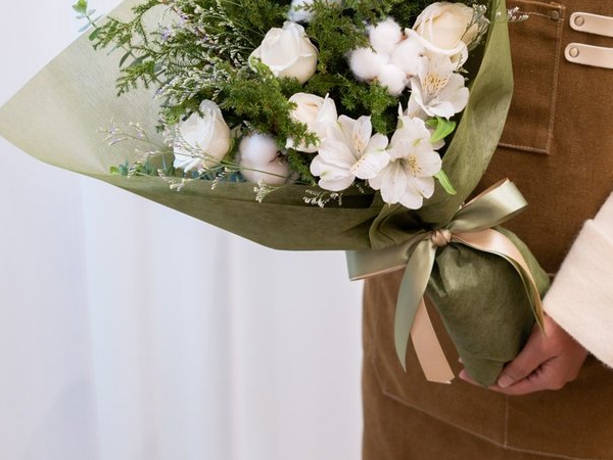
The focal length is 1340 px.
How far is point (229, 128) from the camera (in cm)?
103.5
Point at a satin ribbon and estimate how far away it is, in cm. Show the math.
Location: (422, 264)
Endpoints: (395, 350), (518, 190)
Span in pixels = sqrt((518 - 395)^2 + (350 - 190)^2) = 202 px
Physical span: about 17.0 cm
Depth = focal length * physical span / span in pixels = 1340 * 17.0 / 202 = 112.8 cm
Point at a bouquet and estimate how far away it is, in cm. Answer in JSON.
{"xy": [311, 66], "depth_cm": 101.1}
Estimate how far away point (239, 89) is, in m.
0.988
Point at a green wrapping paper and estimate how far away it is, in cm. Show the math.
Location: (286, 216)
Endpoints: (61, 52), (539, 269)
Span in pixels = sqrt((539 - 61)^2 + (269 - 52)^2) = 525 px
Physical span: about 43.6 cm
Depth = focal length * physical span / span in pixels = 1340 * 43.6 / 525 = 111.3 cm
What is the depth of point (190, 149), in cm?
100.2
